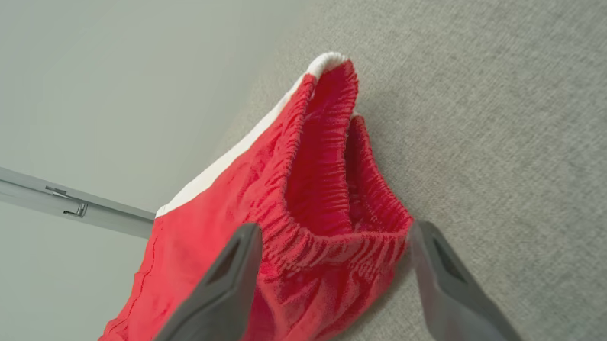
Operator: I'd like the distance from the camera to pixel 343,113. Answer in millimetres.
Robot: 161 millimetres, roughly.
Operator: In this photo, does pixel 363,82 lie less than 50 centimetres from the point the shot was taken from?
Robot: Yes
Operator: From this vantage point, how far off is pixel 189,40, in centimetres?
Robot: Roughly 63.3 centimetres from the viewpoint.
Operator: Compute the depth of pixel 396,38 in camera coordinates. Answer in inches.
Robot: 7.8 inches, roughly.
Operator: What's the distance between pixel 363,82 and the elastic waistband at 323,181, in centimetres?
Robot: About 8.1 centimetres.
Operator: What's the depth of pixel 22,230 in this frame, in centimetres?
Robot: Its depth is about 72.2 centimetres.
